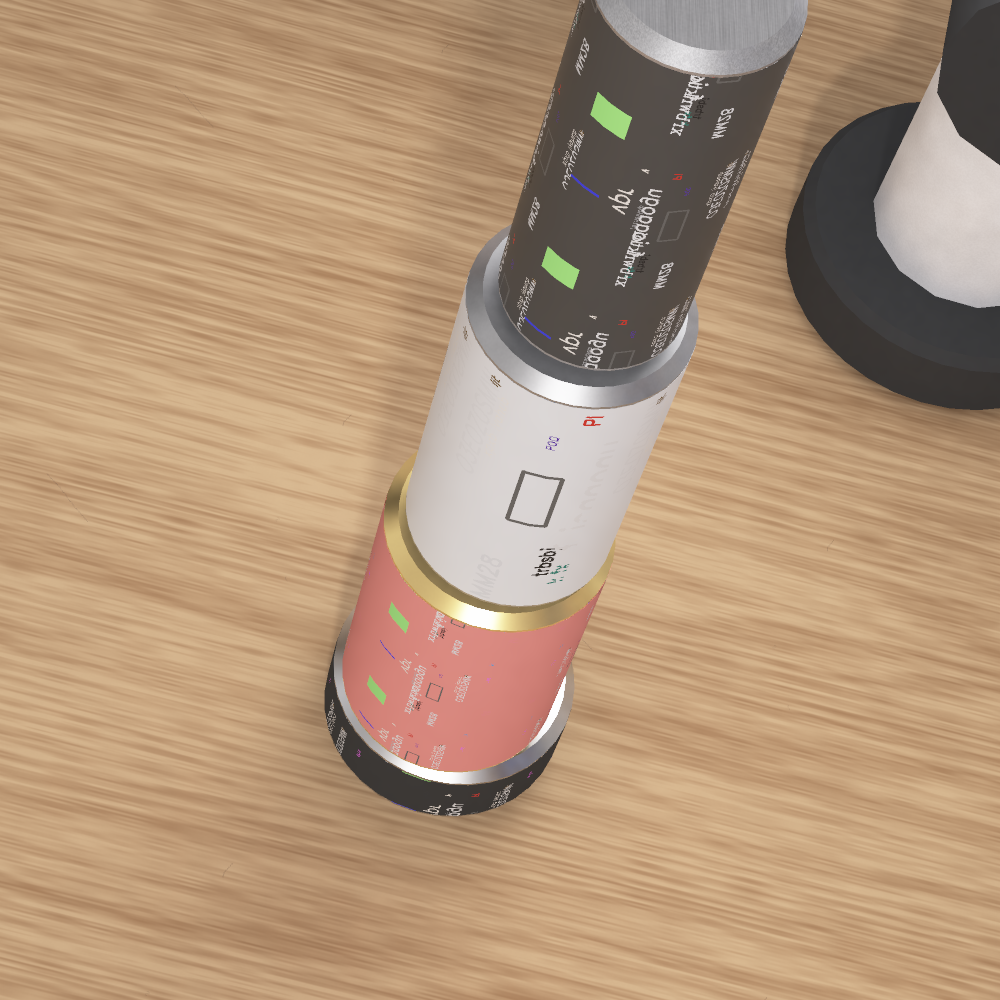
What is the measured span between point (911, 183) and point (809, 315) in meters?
0.073

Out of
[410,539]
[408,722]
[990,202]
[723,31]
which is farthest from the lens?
[990,202]

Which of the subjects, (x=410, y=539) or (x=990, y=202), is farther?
(x=990, y=202)

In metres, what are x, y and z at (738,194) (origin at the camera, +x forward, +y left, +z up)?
(1.153, -0.098, 0.125)

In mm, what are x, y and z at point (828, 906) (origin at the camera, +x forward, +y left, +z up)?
(995, -116, -144)

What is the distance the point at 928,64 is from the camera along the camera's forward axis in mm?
1208

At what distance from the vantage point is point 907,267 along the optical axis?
1098 mm

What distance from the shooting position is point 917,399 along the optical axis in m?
1.110

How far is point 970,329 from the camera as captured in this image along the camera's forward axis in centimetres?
109.4

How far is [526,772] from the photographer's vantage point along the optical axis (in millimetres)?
972

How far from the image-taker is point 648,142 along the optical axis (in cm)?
67.9

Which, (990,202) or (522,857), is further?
(990,202)

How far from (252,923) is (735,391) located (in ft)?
0.970

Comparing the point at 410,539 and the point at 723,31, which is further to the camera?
the point at 410,539

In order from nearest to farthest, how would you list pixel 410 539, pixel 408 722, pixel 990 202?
pixel 410 539 → pixel 408 722 → pixel 990 202

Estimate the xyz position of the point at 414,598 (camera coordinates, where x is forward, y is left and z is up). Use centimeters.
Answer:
(87.1, 2.6, -3.0)

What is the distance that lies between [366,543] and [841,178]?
0.249 m

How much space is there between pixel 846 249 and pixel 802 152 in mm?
82

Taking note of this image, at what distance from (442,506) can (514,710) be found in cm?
10.9

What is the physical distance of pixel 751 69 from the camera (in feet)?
2.163

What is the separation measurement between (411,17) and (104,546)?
0.286m

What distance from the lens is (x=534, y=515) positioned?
2.674ft

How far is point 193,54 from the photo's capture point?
1141 mm
